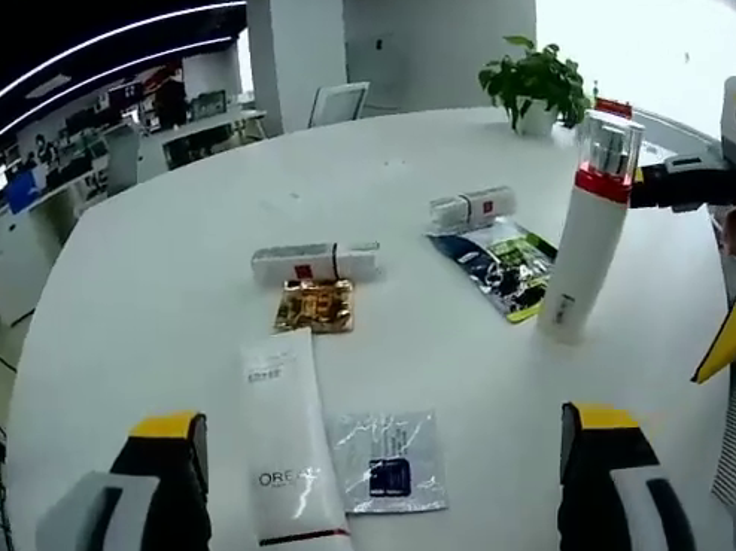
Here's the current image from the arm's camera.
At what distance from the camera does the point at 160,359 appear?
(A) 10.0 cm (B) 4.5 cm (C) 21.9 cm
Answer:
C
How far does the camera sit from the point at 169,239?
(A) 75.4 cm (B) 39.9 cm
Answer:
B
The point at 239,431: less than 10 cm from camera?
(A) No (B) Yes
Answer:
A
